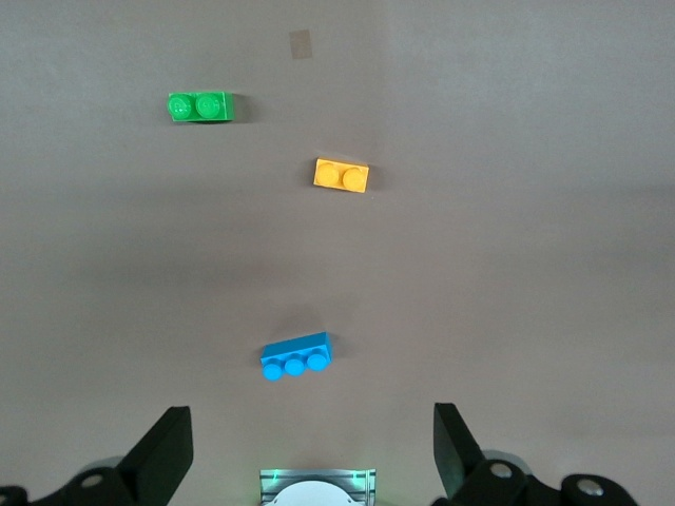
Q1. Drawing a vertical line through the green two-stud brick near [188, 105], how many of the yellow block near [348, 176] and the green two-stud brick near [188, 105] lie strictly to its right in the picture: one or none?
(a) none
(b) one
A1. (b) one

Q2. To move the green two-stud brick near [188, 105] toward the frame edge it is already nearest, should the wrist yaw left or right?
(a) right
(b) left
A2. (a) right

